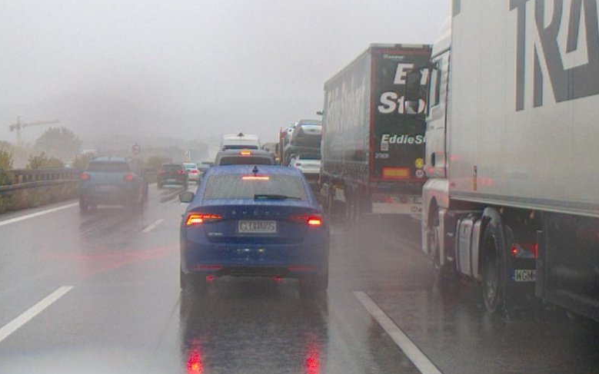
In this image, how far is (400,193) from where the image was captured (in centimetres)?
2651

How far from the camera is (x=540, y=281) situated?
12.3 m

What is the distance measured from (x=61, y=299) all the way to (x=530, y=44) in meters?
5.94

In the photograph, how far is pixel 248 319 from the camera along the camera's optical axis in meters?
13.8

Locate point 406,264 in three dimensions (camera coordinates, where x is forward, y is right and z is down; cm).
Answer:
(2660, 227, 158)

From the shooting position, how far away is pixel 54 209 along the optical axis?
38.5 m

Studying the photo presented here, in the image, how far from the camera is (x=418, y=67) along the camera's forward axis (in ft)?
86.7

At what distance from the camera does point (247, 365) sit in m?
13.7

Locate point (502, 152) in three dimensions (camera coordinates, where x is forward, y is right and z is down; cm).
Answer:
(1238, 201, -33)

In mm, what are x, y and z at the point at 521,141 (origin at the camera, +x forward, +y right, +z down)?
(11511, 2046, -399)

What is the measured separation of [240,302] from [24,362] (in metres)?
4.48

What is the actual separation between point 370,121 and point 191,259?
13067mm

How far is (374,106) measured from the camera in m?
26.2

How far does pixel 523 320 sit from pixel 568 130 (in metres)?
2.83

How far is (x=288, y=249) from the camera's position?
45.1 ft

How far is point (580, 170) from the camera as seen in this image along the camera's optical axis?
378 inches
